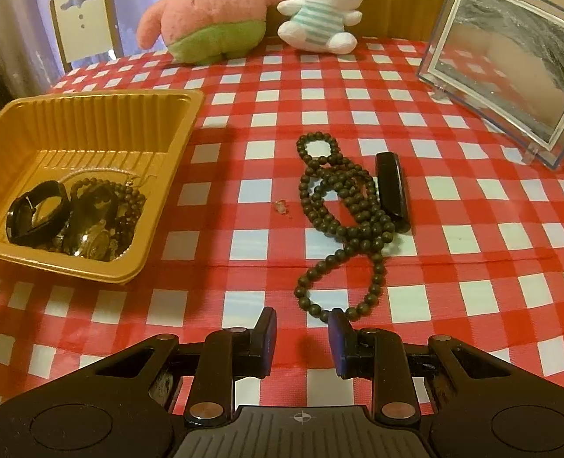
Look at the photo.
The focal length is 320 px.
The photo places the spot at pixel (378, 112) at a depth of 13.5 inches.
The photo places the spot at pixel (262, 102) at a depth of 14.6 inches.
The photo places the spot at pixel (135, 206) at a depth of 10.6 inches.
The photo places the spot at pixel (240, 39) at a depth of 16.8 inches.
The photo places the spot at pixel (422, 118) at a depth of 13.2 inches.
